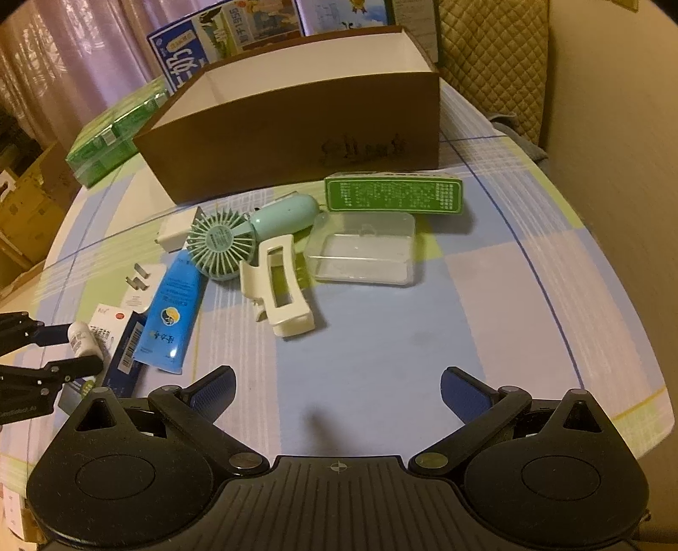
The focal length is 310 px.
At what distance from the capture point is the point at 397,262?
260 mm

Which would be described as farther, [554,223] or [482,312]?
[554,223]

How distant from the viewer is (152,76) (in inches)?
41.62

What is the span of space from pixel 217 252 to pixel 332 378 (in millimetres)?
143

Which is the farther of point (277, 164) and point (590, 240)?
point (277, 164)

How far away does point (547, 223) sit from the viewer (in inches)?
10.03

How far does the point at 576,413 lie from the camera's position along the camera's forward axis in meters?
0.07

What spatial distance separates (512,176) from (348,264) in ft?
0.70

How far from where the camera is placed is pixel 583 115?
555 mm

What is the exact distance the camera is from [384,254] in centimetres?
26.6

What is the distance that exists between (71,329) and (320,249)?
24.7 centimetres

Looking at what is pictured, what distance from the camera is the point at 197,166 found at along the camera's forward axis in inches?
12.74

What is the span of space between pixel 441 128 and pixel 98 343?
1.526 feet

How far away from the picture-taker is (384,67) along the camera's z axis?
1.353 feet

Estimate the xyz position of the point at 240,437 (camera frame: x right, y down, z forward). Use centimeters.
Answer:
(-7.1, 10.5, 20.7)

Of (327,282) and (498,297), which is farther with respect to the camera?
(327,282)

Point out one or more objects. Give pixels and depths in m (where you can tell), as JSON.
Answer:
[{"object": "blue tube", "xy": [171, 309], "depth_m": 0.265}, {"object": "mint handheld fan", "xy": [237, 237], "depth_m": 0.265}, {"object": "clear plastic case", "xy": [364, 250]}, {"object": "brown cardboard box", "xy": [296, 126], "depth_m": 0.284}, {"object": "green printed carton", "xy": [393, 193], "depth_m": 0.248}, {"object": "worktop", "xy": [381, 339], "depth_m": 0.230}]

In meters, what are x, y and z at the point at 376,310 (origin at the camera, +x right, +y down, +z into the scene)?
(0.029, 0.014, 0.244)
